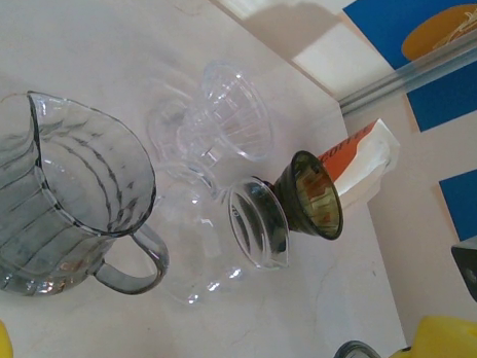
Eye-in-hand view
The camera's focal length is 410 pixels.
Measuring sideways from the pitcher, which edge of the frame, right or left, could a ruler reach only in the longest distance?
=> Right
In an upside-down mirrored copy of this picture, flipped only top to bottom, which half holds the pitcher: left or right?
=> Left
